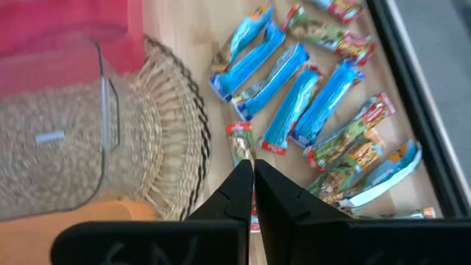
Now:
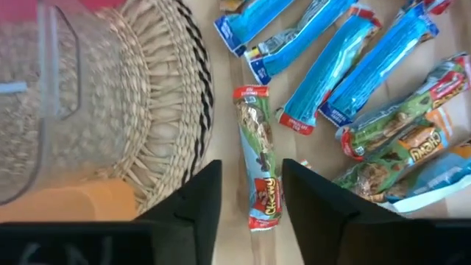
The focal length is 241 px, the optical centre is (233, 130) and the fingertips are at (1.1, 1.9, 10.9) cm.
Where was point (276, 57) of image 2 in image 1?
[254, 101]
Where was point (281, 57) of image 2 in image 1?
[258, 101]
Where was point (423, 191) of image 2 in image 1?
[369, 188]
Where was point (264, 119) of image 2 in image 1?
[250, 146]
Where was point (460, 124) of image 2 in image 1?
[390, 139]
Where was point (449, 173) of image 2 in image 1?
[385, 173]
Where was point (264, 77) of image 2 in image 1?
[247, 116]
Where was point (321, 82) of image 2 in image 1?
[288, 116]
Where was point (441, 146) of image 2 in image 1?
[378, 155]
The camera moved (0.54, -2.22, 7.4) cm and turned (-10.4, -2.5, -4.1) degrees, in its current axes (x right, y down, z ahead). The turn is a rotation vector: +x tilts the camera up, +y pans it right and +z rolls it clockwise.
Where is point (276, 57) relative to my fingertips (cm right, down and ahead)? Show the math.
In image 1: (254, 101)
Lens distortion: small
Corrected for the turn = (254, 101) rotated by (10.4, 2.5, 4.1) degrees = (269, 57)
Parallax in x = 269 − 276 = -7 px, too small to triangulate
Estimated depth ≈ 21.4 cm
Right of the camera = (x − centre x) × depth / focal length = (276 − 233) × 21.4 / 241 = 3.8 cm
Down from the camera = (y − centre y) × depth / focal length = (57 − 130) × 21.4 / 241 = -6.5 cm
Offset = (right, down, depth) − fingertips = (3.8, -6.5, 21.4) − (1.1, 1.9, 10.9) = (2.7, -8.4, 10.5) cm
Between the fingers? no
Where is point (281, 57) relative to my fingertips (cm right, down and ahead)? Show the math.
In image 1: (258, 101)
Lens distortion: small
Corrected for the turn = (258, 101) rotated by (10.4, 2.5, 4.1) degrees = (274, 57)
Parallax in x = 274 − 281 = -7 px, too small to triangulate
Estimated depth ≈ 21.4 cm
Right of the camera = (x − centre x) × depth / focal length = (281 − 233) × 21.4 / 241 = 4.3 cm
Down from the camera = (y − centre y) × depth / focal length = (57 − 130) × 21.4 / 241 = -6.5 cm
Offset = (right, down, depth) − fingertips = (4.3, -6.5, 21.4) − (1.1, 1.9, 10.9) = (3.2, -8.4, 10.5) cm
Between the fingers? no
